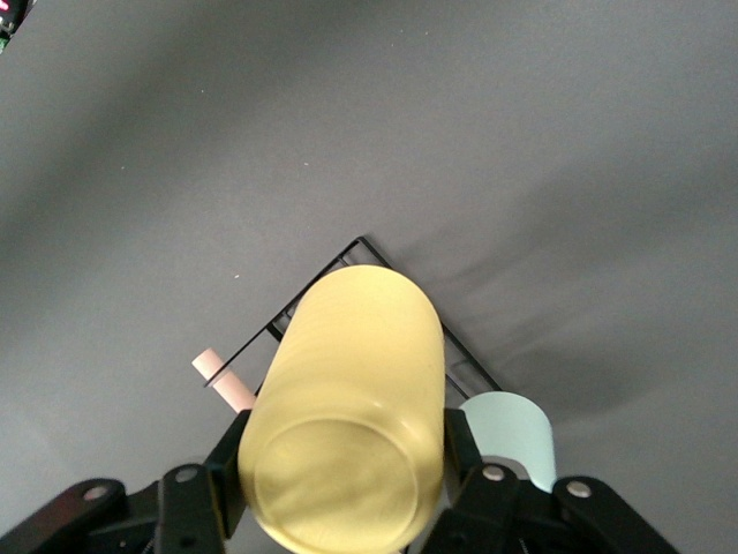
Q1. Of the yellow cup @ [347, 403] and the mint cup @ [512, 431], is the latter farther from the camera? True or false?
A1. true

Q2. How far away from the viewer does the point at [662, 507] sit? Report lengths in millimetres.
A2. The point at [662, 507] has a depth from the camera of 409 millimetres.

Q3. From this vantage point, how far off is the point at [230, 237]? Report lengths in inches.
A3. From where the picture was taken, the point at [230, 237] is about 16.4 inches away.

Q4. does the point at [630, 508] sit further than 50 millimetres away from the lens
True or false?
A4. true

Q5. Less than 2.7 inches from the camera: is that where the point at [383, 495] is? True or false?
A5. false

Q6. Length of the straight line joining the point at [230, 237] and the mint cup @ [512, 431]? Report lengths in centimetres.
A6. Between the point at [230, 237] and the mint cup @ [512, 431], the distance is 29.3 centimetres.

